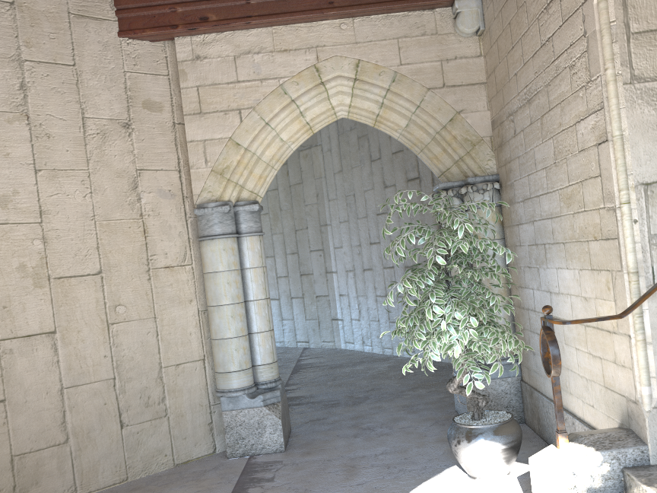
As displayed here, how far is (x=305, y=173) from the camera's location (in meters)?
9.93

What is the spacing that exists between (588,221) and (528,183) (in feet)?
3.01

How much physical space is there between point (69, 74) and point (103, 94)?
239 millimetres

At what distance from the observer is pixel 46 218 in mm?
4212

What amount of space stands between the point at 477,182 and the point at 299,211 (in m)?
5.64

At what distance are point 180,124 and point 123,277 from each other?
1.18 m

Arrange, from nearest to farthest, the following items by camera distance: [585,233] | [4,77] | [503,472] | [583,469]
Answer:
1. [583,469]
2. [585,233]
3. [503,472]
4. [4,77]

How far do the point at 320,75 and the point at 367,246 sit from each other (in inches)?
165

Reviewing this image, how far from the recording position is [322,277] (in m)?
9.80

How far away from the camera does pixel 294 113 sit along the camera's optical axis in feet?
15.7

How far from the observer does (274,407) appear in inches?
184

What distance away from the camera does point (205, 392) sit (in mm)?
4801

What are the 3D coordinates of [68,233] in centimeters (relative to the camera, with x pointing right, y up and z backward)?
(-163, 8, -429)

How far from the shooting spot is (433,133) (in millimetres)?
4772

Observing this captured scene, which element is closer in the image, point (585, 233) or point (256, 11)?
point (585, 233)

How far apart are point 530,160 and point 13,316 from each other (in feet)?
10.4

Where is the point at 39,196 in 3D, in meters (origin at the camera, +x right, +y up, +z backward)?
(-1.77, 0.30, -4.20)

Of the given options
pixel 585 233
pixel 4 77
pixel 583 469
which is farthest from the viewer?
pixel 4 77

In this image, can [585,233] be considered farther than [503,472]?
No

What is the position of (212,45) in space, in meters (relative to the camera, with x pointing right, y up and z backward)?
(-0.80, 1.40, -4.75)

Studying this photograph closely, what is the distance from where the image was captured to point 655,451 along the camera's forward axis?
2651 mm

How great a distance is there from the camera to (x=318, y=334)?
9.98 metres

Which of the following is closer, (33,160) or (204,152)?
(33,160)
